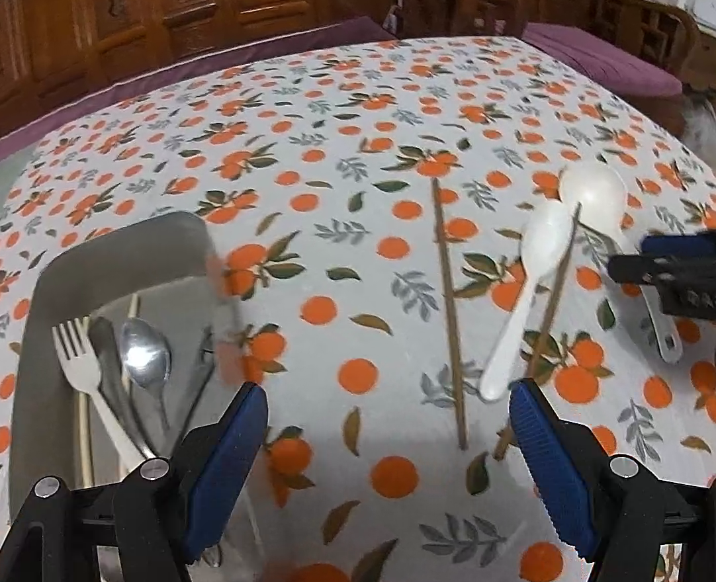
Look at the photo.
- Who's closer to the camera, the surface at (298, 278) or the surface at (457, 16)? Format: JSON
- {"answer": "surface at (298, 278)"}
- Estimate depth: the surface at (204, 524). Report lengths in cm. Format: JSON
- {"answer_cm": 6.8}
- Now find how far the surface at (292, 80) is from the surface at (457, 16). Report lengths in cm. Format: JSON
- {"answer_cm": 41.1}
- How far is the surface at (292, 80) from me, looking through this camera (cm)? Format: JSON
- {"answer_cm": 47.5}
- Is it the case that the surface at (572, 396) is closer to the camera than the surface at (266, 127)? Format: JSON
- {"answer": true}
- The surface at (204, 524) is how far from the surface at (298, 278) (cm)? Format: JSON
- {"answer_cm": 19.5}
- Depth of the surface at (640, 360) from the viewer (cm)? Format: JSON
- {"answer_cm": 19.7}
